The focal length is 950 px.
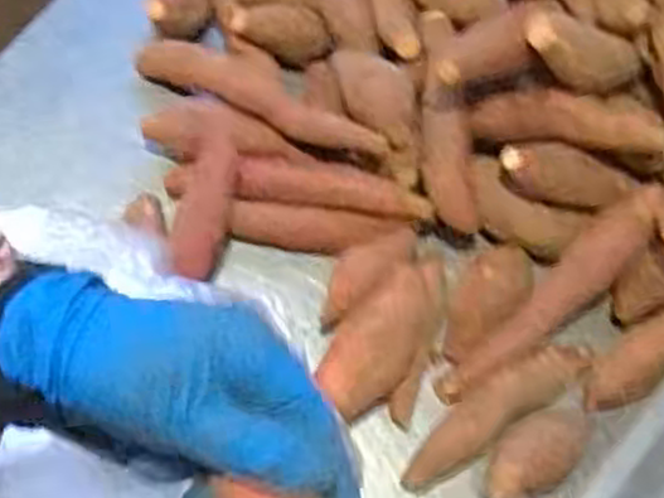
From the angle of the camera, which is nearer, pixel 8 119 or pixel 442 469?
pixel 442 469

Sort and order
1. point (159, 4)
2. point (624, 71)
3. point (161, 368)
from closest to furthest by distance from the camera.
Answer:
point (161, 368) → point (624, 71) → point (159, 4)

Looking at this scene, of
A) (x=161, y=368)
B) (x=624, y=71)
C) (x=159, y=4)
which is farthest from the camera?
(x=159, y=4)

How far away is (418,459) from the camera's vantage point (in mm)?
594

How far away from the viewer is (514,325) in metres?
0.601

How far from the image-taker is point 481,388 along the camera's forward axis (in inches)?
23.50

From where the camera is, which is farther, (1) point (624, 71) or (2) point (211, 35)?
(2) point (211, 35)

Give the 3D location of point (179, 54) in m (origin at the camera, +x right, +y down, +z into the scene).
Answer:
(-0.107, -0.136, 0.657)

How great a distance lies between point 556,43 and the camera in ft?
1.856

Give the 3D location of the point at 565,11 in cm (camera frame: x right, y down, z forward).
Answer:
(14.3, -14.6, 58.3)

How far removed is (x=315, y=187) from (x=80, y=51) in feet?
0.692

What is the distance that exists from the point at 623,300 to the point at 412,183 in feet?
0.520

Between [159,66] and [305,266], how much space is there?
0.578 ft

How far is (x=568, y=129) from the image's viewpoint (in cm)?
59.9

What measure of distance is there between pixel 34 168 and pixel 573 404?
0.391 meters

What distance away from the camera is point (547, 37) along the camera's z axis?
570mm

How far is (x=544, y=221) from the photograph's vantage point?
2.046ft

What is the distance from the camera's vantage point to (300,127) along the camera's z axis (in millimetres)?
632

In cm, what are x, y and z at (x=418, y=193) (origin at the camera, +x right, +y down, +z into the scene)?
(5.7, -3.6, 62.1)

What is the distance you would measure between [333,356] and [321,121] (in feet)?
0.516

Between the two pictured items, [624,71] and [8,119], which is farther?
[8,119]

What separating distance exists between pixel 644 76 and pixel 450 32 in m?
0.127

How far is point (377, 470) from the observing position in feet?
1.914
